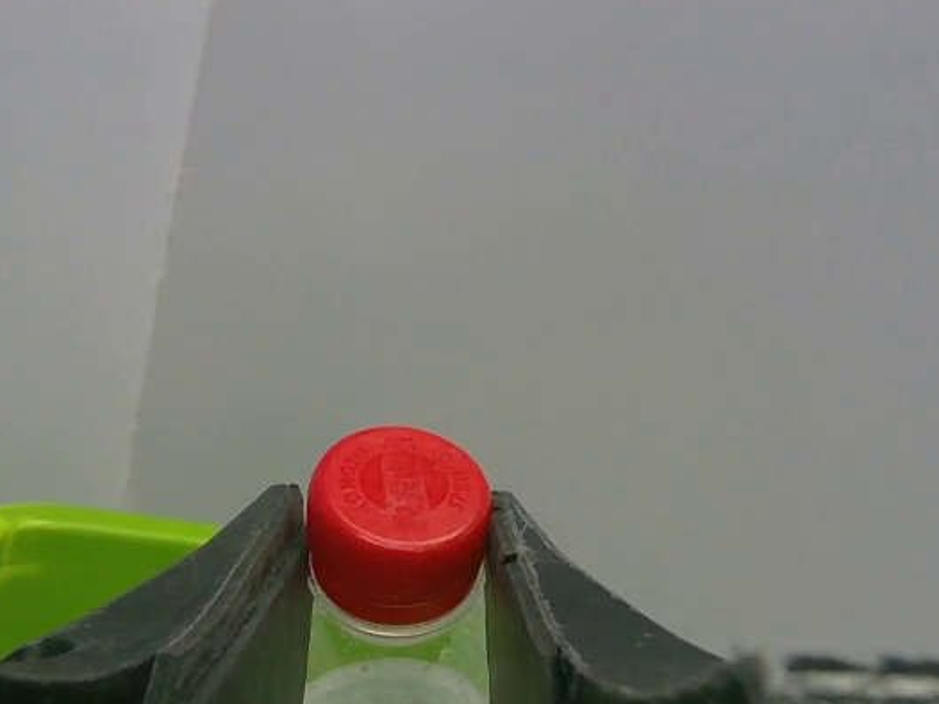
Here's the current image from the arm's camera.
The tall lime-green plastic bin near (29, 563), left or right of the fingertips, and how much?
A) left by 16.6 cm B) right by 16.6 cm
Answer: A) left by 16.6 cm
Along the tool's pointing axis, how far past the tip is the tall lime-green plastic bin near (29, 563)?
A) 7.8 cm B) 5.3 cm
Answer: A) 7.8 cm
